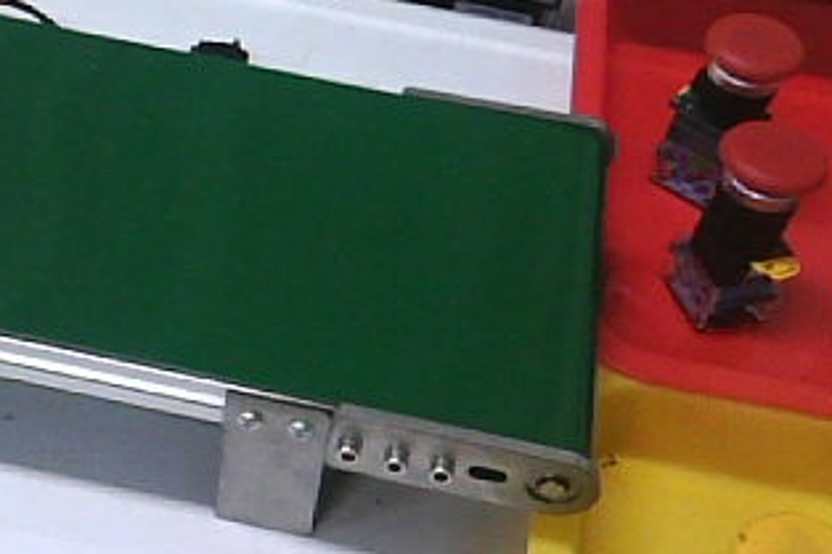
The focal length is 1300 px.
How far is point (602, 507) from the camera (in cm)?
45.4
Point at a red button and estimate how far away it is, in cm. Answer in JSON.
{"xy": [775, 160], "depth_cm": 46.1}
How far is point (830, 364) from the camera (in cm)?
49.9
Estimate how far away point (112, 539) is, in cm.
43.4
